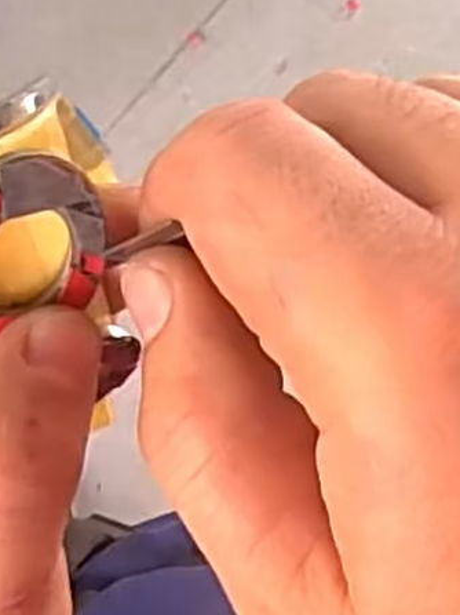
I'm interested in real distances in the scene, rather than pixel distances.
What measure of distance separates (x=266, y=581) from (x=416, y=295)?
5.3cm

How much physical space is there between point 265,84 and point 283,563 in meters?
1.38

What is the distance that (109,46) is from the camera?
146.3cm

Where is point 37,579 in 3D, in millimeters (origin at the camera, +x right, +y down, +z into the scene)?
(-33, 46, 169)

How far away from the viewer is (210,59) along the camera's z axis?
1.48 metres

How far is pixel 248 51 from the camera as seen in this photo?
1.49m

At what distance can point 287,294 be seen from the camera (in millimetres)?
135

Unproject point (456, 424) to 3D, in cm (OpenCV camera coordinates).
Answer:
(2.8, 1.4, 12.4)

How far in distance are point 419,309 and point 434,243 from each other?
1.0 cm

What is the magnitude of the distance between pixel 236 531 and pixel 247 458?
0.038 feet

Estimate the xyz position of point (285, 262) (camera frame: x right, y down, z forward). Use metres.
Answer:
(0.007, -0.006, 0.136)

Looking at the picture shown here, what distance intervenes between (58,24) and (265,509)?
1.40 meters

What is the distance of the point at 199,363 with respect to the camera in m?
0.16

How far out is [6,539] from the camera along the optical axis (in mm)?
164

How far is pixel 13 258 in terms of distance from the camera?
176 millimetres

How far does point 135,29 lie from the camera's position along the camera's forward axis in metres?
1.48

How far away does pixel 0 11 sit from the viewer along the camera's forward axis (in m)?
1.45
